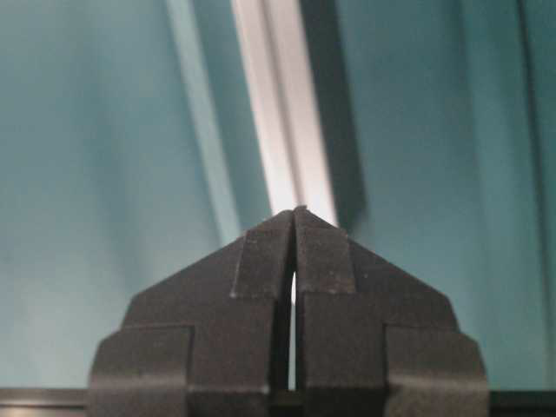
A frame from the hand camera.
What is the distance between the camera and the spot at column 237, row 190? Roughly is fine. around 342 mm
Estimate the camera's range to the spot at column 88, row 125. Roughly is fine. around 336 mm
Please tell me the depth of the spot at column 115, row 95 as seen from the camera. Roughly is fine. around 331 mm
